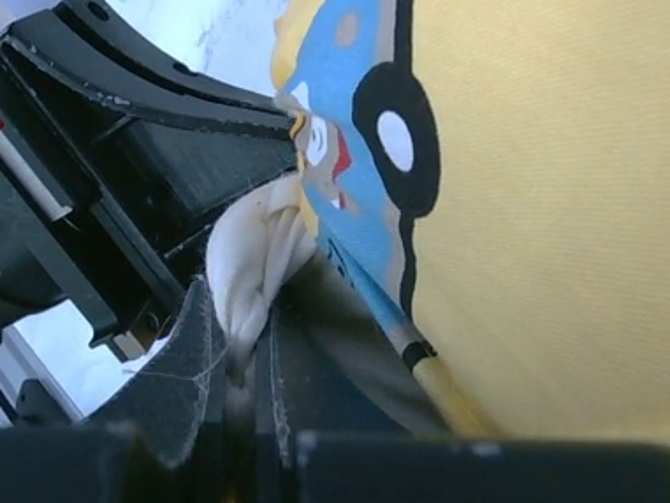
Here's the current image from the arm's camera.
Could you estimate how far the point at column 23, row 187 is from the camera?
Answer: 17.6 centimetres.
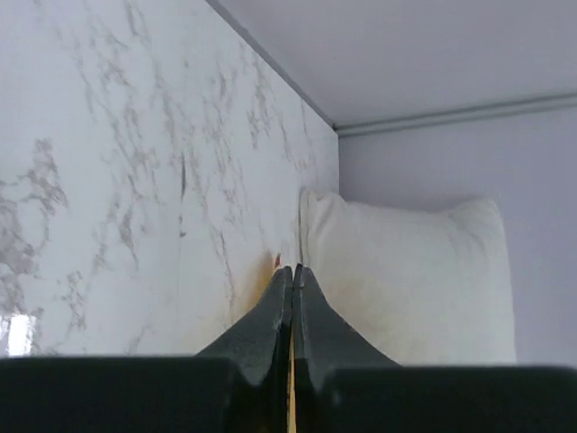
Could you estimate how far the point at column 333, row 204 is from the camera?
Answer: 71.9 centimetres.
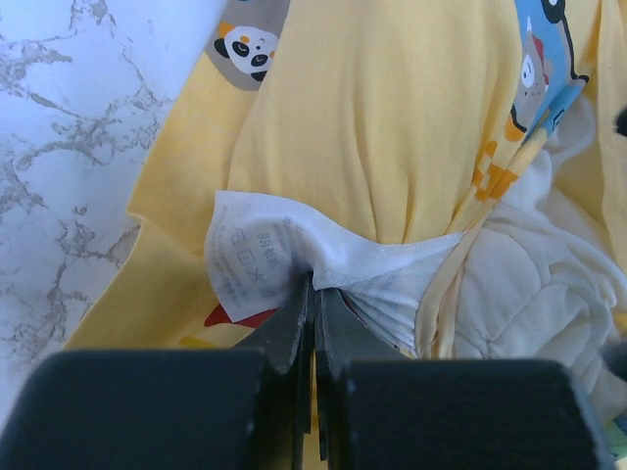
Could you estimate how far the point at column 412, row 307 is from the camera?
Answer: 11.9 centimetres.
